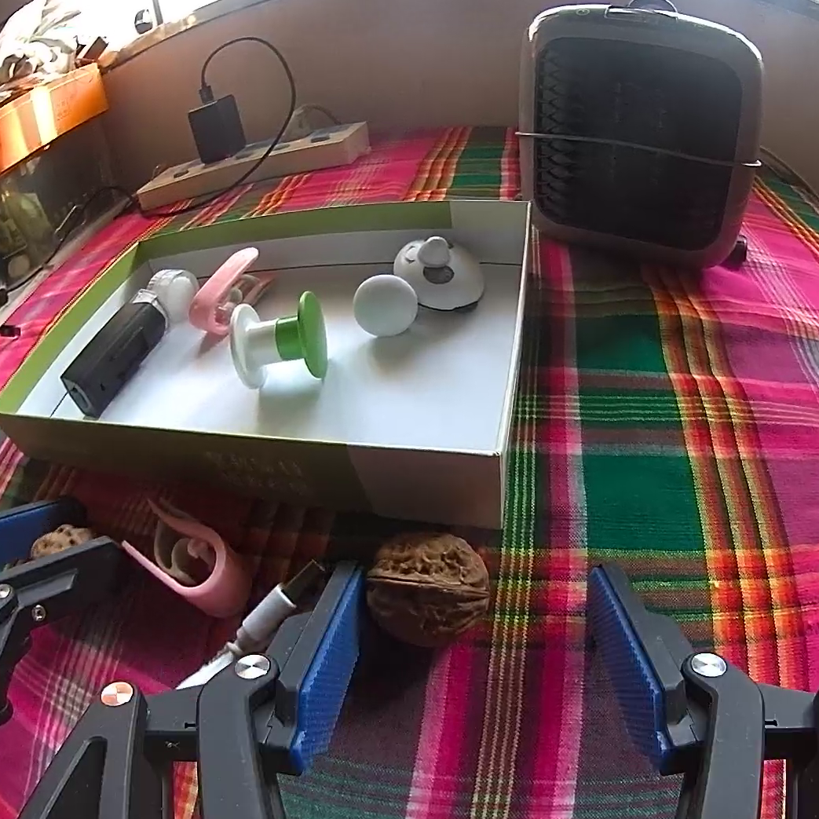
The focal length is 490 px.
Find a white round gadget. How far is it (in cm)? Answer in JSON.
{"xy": [384, 304], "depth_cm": 18.1}
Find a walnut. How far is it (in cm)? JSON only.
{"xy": [428, 587], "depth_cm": 10.5}
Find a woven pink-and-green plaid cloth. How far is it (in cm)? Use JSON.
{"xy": [768, 438], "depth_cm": 15.3}
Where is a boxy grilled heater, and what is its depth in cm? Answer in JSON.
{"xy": [641, 105], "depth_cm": 16.2}
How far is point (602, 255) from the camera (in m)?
0.23
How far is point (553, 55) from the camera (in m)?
0.16
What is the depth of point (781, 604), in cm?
11.5
